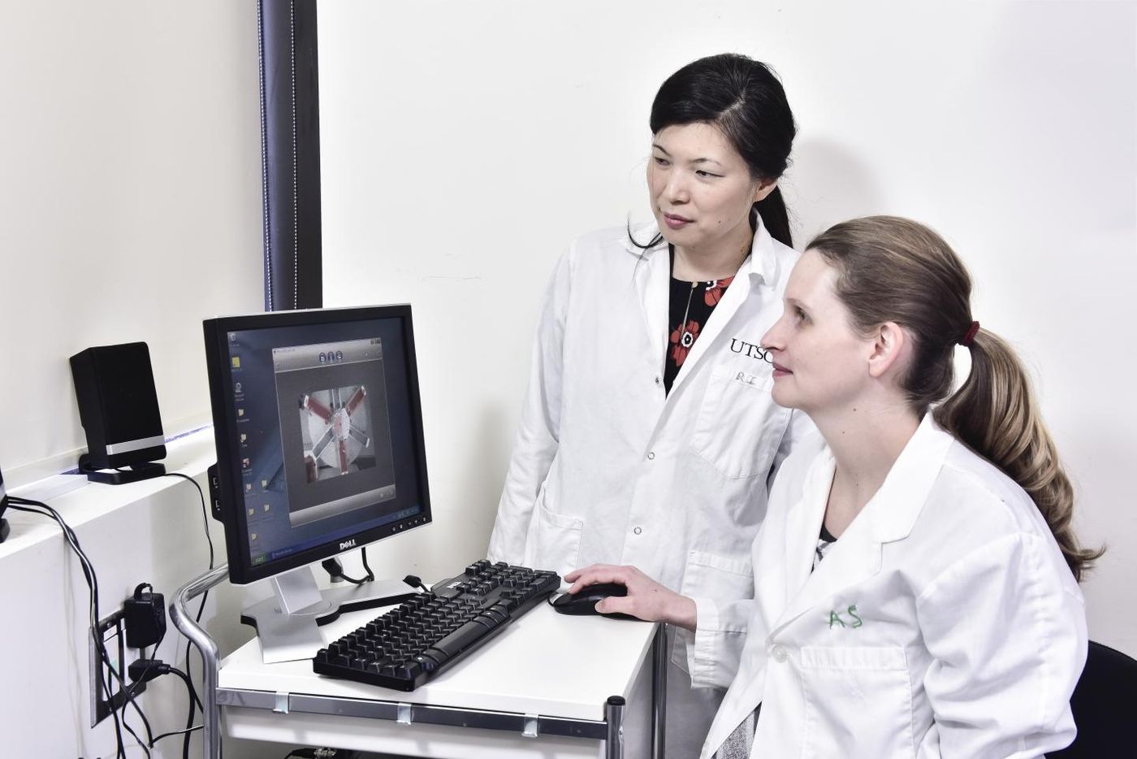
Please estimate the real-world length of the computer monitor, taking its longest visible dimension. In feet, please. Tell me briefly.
About 1.4 feet.
